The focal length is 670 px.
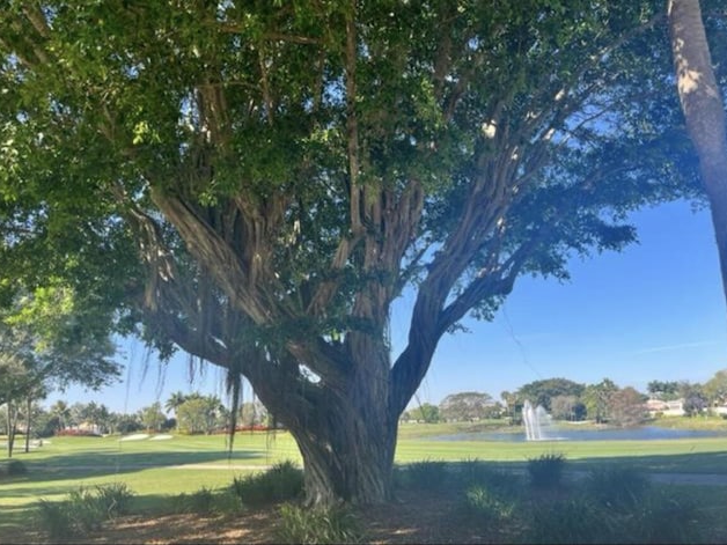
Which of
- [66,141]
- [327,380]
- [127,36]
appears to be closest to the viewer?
[127,36]

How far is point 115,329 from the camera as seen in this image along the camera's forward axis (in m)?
12.5

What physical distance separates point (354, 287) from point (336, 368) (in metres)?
1.32

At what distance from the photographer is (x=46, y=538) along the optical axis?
9.83 meters

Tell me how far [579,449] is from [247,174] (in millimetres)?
19750

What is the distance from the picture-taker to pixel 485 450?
25.3 metres

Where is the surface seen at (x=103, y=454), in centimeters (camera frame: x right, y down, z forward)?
(-1652, 1155, 4231)

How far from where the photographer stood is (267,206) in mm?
9190

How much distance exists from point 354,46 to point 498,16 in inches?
66.1

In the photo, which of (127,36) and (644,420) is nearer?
(127,36)

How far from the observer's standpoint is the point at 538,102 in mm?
10448

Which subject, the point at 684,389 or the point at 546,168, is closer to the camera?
the point at 546,168

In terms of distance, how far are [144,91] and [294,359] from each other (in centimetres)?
495

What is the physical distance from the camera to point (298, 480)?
40.7 ft

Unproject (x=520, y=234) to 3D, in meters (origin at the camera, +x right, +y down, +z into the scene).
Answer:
(3.03, -0.74, 12.86)

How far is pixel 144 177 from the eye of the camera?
8325 millimetres

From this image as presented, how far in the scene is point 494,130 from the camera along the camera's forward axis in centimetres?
995

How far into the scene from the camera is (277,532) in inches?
325

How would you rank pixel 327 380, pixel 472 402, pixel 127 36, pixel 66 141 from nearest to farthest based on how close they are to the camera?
pixel 127 36, pixel 66 141, pixel 327 380, pixel 472 402

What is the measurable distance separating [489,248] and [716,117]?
18.9ft

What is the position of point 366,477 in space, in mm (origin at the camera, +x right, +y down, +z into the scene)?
(44, 3090, 10031)

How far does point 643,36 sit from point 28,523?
1314 cm
